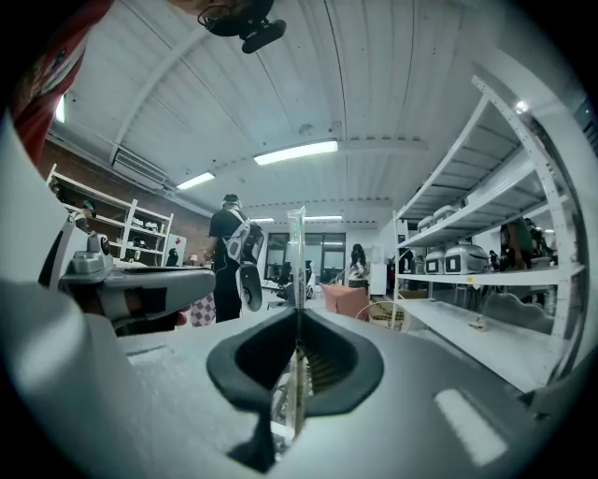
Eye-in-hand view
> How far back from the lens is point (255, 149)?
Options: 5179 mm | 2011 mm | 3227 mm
2011 mm
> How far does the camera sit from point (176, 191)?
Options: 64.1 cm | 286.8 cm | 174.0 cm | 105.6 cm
286.8 cm
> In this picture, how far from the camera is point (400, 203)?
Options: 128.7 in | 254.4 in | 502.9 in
128.7 in
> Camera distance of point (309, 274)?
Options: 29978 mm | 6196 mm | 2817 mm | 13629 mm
2817 mm
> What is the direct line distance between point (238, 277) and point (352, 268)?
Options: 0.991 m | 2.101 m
2.101 m
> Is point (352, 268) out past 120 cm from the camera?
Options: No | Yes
Yes
